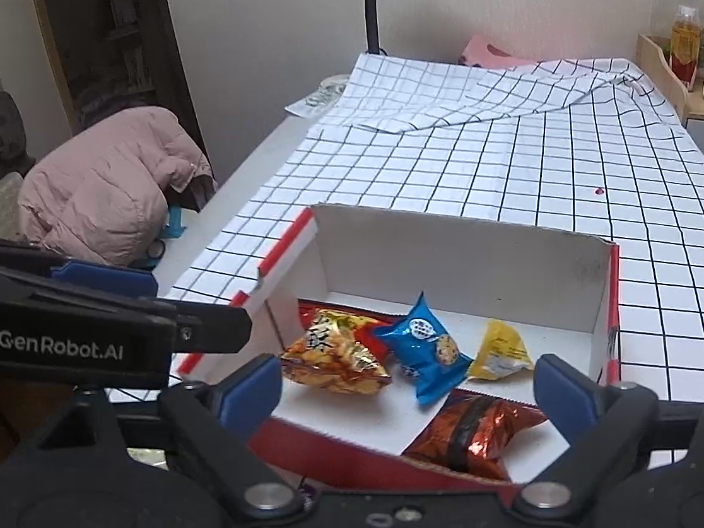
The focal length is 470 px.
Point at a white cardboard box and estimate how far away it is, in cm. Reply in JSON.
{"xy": [551, 284], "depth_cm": 40.2}
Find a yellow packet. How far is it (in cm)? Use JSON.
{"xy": [501, 355], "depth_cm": 37.5}
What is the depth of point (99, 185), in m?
0.921
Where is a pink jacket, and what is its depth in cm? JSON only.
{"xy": [91, 201], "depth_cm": 90.2}
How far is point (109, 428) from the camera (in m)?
0.068
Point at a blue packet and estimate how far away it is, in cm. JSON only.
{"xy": [428, 352], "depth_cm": 37.4}
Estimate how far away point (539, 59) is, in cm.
108.0
